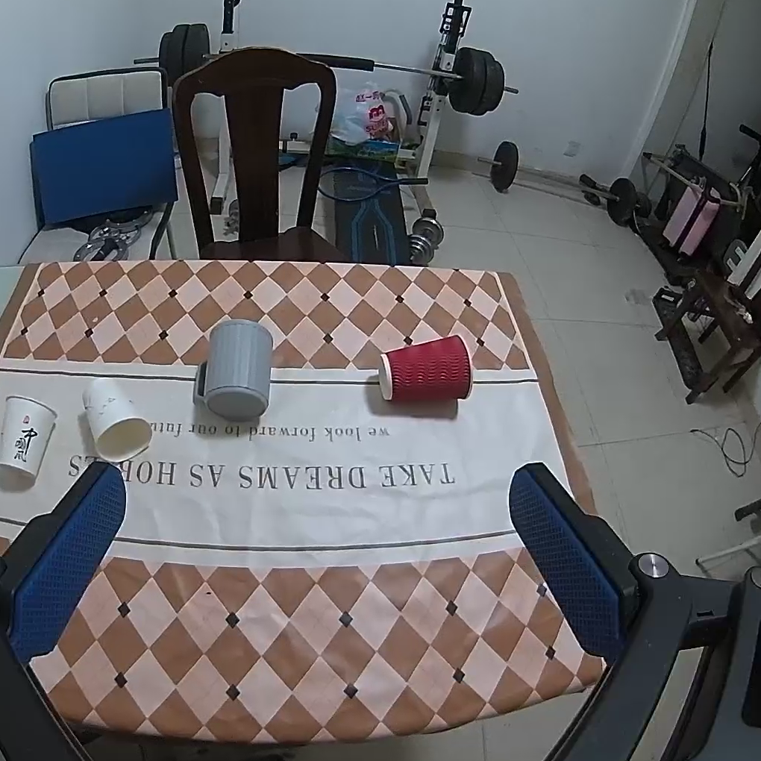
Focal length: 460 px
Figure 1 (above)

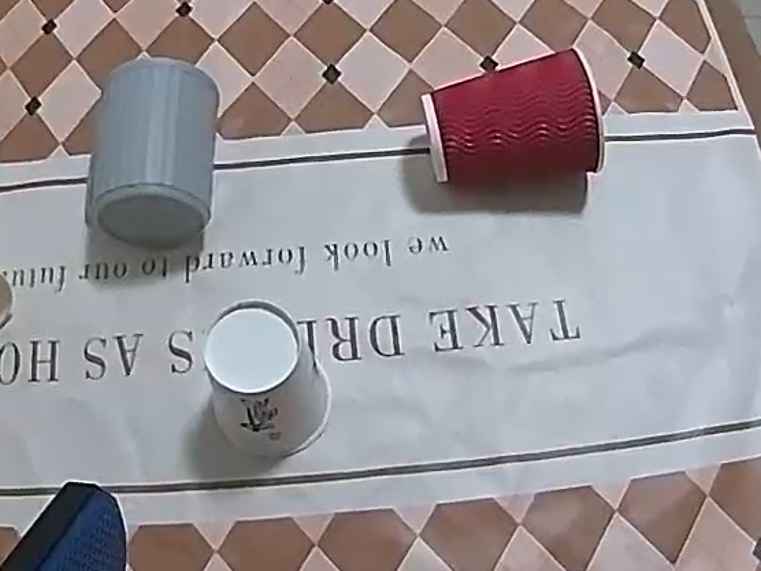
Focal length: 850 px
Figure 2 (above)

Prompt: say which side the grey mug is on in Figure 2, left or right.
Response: Left.

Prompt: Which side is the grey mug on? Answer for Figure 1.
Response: Left.

